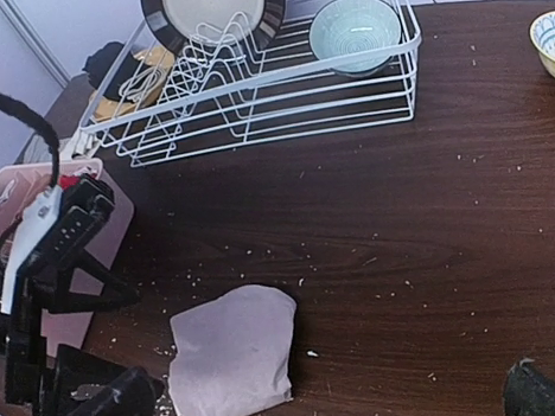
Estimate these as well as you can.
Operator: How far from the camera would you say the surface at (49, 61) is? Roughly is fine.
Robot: Depth: 0.85 m.
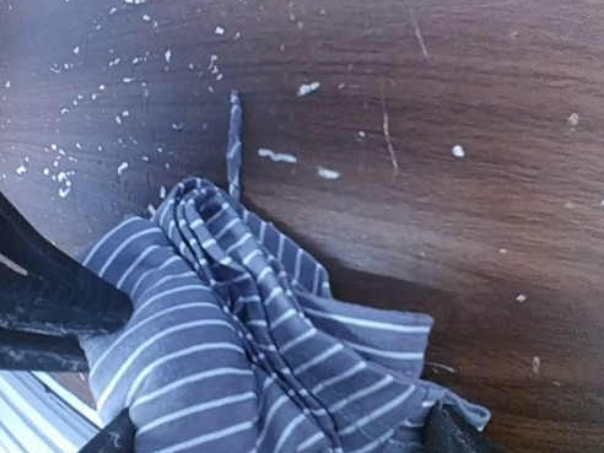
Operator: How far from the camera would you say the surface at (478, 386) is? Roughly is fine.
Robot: Depth: 0.09 m.
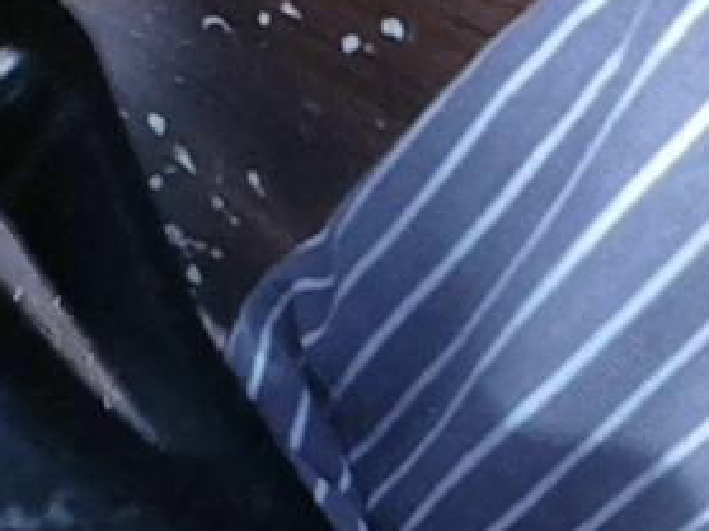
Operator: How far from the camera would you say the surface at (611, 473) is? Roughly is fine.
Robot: Depth: 0.08 m.
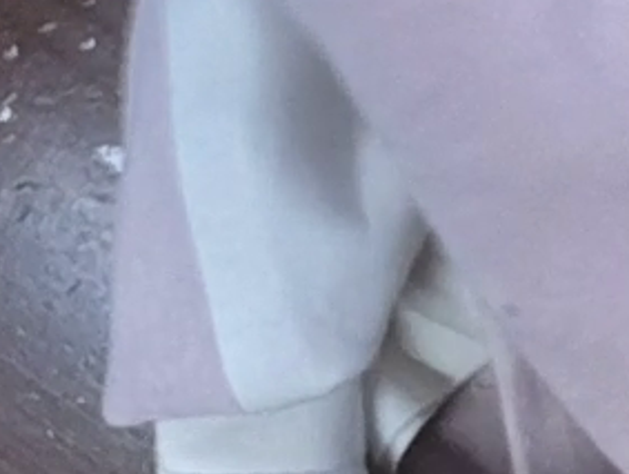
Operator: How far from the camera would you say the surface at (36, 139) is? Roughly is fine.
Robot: Depth: 0.11 m.
